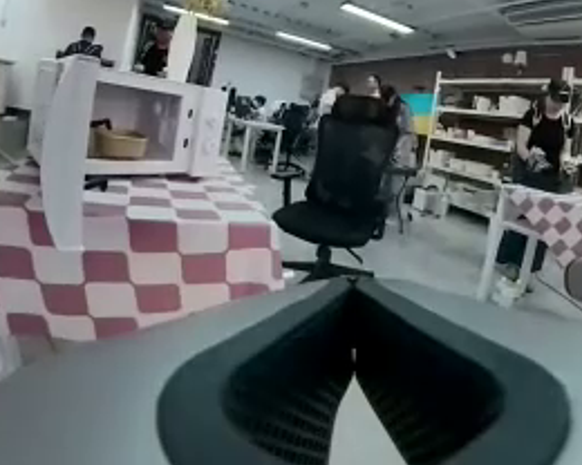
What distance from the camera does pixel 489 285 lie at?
183.9 cm

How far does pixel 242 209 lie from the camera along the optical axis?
76.4 cm

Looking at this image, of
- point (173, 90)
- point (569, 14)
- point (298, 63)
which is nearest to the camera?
point (173, 90)

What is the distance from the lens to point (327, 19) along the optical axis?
4.435 m

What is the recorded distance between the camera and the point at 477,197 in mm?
3741

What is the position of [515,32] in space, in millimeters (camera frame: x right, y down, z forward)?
(2903, -2454, 3188)

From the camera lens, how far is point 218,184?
94.0cm

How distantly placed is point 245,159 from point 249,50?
5.756 ft

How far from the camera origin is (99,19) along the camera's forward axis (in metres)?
3.696

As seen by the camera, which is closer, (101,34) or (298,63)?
(101,34)

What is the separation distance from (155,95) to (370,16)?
3.885 metres

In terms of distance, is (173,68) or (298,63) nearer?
(173,68)

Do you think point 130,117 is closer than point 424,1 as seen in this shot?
Yes

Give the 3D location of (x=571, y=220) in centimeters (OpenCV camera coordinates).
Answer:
(129.8, 3.1, 128.8)

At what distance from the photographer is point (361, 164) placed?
6.271 feet

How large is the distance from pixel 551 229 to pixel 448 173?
3162mm

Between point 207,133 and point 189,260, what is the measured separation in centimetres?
37.9

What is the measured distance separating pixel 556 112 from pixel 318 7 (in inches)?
153.64

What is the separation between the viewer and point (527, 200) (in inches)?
58.18

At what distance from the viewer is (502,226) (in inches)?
67.43

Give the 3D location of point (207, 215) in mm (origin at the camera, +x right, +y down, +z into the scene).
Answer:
(-165, -29, 684)

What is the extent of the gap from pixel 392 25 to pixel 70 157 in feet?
14.993

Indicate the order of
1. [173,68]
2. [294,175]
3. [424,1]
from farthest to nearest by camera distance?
[424,1], [294,175], [173,68]
